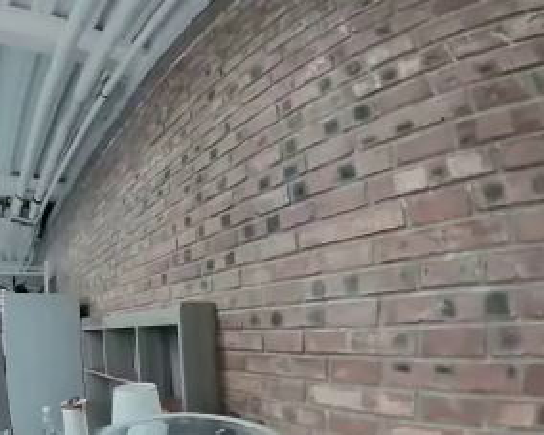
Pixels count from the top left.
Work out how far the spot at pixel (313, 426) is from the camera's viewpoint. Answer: 0.55 m
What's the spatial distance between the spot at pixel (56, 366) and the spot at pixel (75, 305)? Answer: 0.41 m
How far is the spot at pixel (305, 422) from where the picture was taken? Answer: 0.56 m
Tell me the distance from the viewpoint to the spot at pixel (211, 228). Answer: 0.90 m
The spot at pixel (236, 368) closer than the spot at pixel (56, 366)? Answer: yes
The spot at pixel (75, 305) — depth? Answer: 1.46 m
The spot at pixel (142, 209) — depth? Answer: 1.23 m
